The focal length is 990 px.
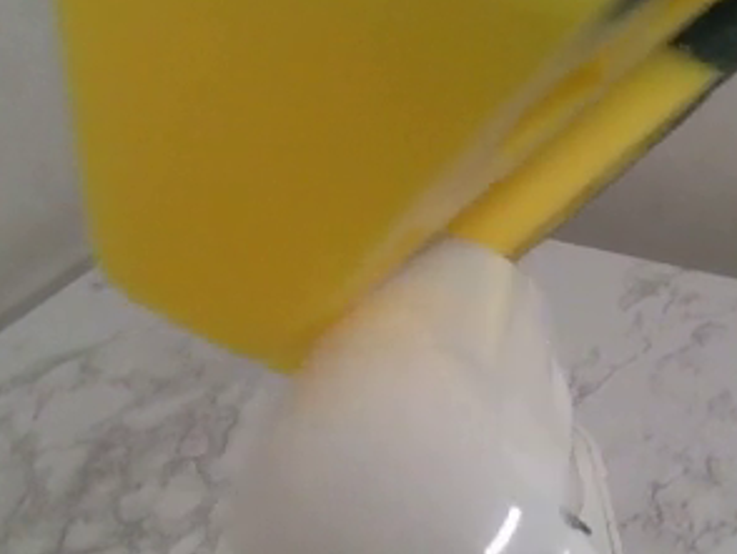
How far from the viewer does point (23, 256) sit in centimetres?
69.9

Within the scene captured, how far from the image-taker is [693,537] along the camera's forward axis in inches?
17.00

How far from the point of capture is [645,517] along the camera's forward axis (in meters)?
0.445

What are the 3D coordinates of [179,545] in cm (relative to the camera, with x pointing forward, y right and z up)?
(46.4, -8.8, -12.6)

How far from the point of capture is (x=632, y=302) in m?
0.600

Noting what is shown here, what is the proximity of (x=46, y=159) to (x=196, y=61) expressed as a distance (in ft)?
2.232

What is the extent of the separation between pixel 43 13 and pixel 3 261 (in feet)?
0.532

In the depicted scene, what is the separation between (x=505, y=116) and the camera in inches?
2.10

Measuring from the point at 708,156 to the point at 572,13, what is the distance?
661 millimetres

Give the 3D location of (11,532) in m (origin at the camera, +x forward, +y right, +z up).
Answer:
(0.484, -0.171, -0.124)

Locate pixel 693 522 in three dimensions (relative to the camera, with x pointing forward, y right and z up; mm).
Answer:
(439, 152, -115)

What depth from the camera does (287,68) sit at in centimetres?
5.5

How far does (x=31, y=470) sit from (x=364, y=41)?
0.514 m

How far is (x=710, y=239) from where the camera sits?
0.691m

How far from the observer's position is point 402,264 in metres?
0.065

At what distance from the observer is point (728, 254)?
2.263 ft

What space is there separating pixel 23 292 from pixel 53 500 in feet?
0.749
